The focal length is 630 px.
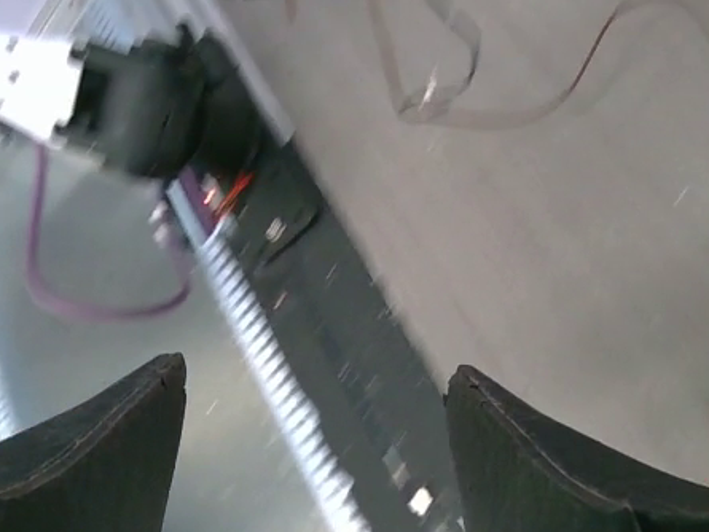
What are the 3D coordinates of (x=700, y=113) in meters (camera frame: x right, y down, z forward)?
(0.180, -0.079, 0.336)

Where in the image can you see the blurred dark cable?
(450, 94)

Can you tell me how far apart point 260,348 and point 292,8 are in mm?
261

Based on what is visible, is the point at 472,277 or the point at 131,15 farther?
the point at 131,15

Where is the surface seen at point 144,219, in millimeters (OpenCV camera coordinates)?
(-191, -42, 559)

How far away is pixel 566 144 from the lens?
0.37m

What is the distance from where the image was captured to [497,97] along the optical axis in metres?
0.39

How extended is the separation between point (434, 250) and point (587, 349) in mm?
112

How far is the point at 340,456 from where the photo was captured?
435 mm

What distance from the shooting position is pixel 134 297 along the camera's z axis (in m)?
0.56

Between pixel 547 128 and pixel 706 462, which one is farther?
pixel 547 128

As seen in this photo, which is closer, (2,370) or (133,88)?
(133,88)

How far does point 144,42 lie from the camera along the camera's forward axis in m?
0.40

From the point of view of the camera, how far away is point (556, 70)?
0.38 metres

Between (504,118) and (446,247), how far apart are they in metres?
0.09

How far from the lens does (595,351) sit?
0.35m

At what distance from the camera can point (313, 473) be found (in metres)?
0.45

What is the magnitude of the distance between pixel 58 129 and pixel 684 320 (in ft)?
1.22
